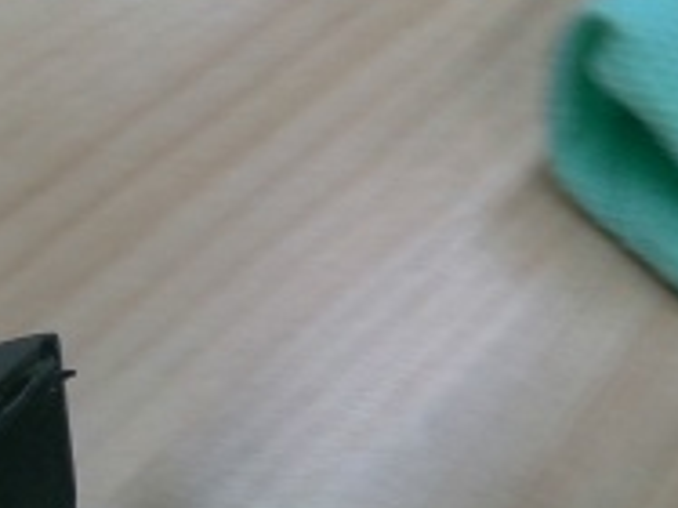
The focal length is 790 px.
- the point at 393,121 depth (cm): 16
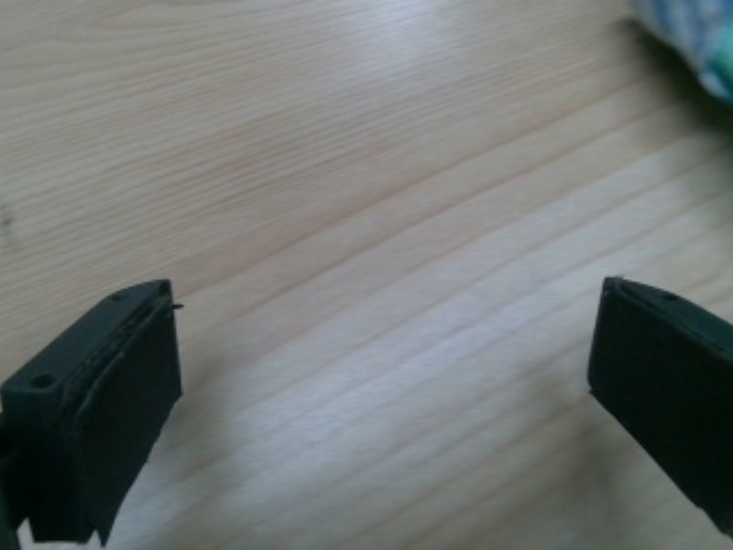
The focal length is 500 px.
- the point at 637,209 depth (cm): 13
